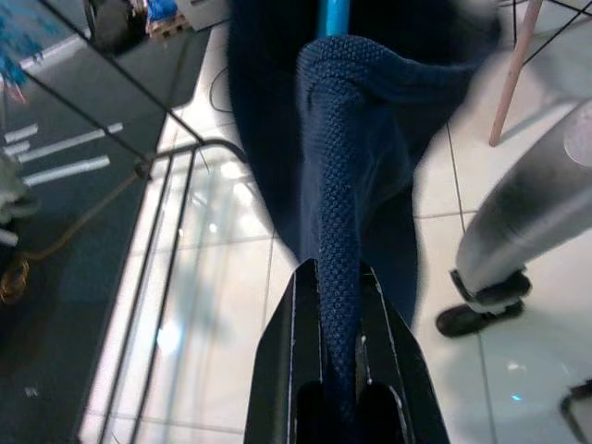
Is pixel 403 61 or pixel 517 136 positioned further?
pixel 517 136

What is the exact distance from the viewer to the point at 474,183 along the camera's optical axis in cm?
95.6

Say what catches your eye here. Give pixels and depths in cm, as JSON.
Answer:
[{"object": "navy knit", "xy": [342, 184], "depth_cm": 8.0}]

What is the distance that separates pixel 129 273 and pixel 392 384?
52.50 inches

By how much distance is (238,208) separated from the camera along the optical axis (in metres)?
1.213

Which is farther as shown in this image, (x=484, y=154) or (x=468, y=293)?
(x=484, y=154)

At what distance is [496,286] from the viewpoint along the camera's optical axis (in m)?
0.510

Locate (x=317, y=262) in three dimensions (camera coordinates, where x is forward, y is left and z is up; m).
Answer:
(0.080, -0.004, -0.009)

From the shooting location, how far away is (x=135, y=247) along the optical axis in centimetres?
130.2

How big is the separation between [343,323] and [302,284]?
0.046 ft

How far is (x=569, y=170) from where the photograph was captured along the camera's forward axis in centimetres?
29.0

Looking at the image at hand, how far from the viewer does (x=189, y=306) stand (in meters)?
1.104

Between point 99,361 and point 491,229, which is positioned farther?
point 99,361

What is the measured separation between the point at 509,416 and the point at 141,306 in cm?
101.3

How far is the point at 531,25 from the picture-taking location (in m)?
0.730

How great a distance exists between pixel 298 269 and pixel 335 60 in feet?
0.160

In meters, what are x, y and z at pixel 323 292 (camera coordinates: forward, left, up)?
(0.075, -0.005, -0.014)

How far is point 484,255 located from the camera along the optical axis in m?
0.448
